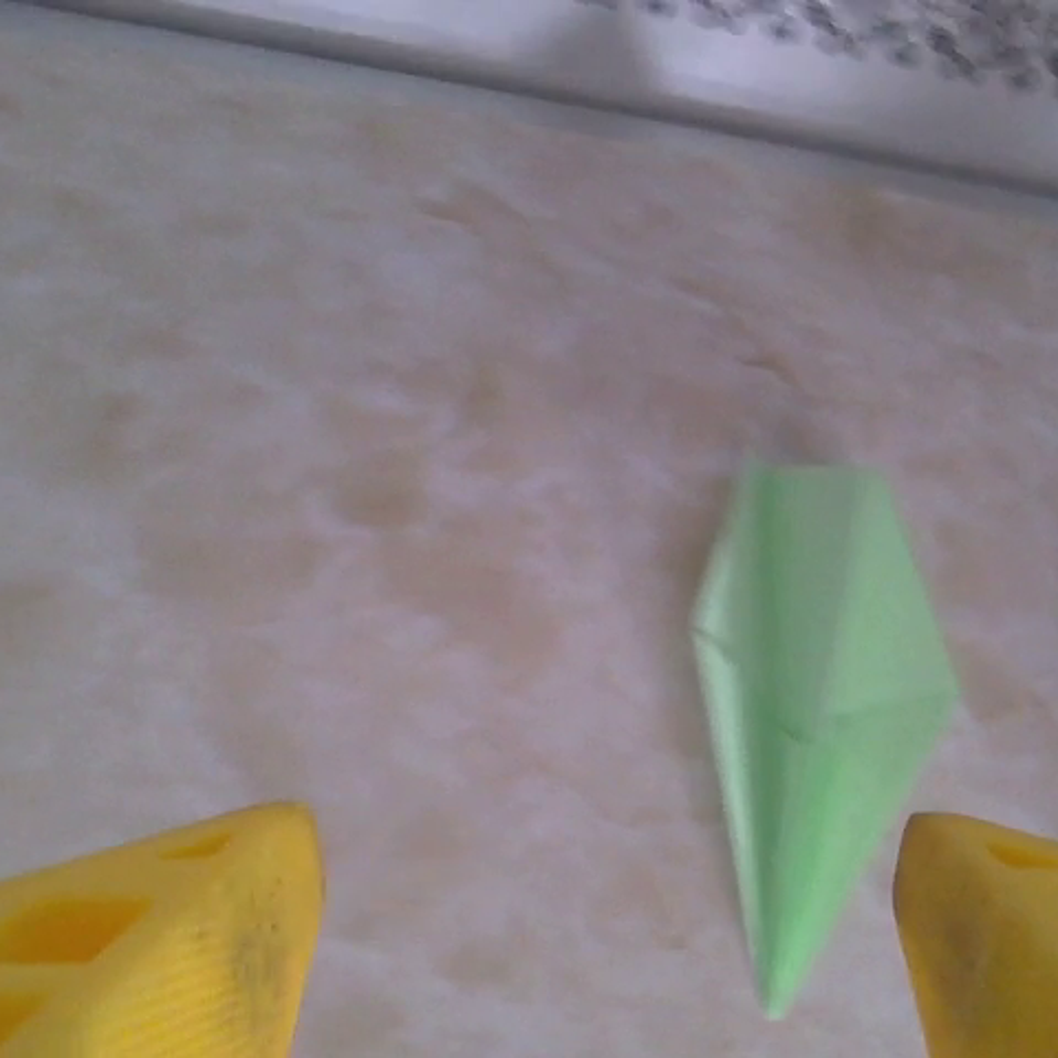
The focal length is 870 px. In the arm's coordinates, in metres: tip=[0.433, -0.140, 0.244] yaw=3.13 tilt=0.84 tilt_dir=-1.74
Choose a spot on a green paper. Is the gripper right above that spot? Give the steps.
Green paper: at (829, 688)
Going straight down, the gripper lands at: (497, 868)
Offset right in the image ≈ 0.127 m
Offset up in the image ≈ 0.067 m
Image right, in the arm's axes = (cos(yaw), sin(yaw)) = (cos(3.13), sin(3.13)) = (-1.000, 0.012)
Image up, in the arm's axes = (-sin(yaw), cos(yaw)) = (-0.012, -1.000)
Move = offset right * image right + offset up * image up = 0.127 * (-1.000, 0.012) + 0.067 * (-0.012, -1.000) = (-0.128, -0.065) m
Target = tip + move = (0.433, -0.140) + (-0.128, -0.065) = (0.305, -0.205) m
Length of the move = sqrt((-0.128)^2 + (-0.065)^2) = 0.144 m
Lined up (within 0.02 m)? 0.144 >= 0.02, so no
